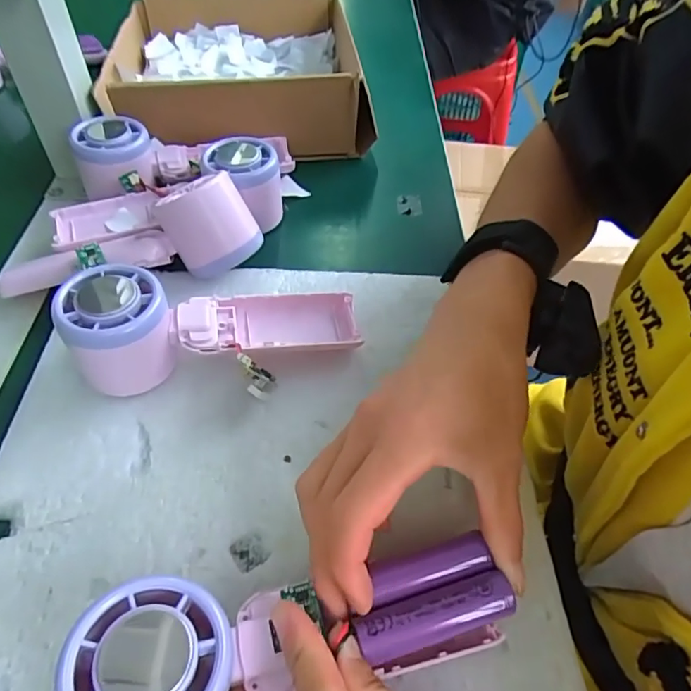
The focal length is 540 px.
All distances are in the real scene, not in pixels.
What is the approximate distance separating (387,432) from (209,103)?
0.342 meters

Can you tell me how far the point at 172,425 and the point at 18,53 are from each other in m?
0.299

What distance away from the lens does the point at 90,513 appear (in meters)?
0.267

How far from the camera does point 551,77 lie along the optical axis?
4.635 feet

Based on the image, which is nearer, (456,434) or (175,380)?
(456,434)

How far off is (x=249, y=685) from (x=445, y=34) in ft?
4.242

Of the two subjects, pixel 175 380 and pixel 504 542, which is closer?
pixel 504 542

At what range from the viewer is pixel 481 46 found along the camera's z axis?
49.27 inches

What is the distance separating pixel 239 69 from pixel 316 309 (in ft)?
1.037

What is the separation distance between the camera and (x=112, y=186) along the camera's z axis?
410 millimetres

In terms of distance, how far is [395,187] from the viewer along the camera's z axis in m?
0.459

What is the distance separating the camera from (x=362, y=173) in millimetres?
489

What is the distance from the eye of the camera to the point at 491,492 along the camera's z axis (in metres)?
0.227

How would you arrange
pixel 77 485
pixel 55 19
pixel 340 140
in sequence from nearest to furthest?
pixel 77 485 < pixel 55 19 < pixel 340 140

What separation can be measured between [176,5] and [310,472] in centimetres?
52.0

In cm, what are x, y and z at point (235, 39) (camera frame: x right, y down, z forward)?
(-11.3, -31.4, 55.5)

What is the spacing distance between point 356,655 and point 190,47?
556 millimetres

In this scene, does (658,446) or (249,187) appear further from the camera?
(249,187)

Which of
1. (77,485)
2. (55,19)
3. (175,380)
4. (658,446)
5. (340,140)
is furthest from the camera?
(340,140)

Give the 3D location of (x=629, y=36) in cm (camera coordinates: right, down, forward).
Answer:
(15.6, -17.0, 29.6)

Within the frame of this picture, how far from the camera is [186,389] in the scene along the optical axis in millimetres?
312

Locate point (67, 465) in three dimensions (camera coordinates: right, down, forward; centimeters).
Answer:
(-14.5, 6.3, 28.4)

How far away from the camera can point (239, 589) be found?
24.8 centimetres
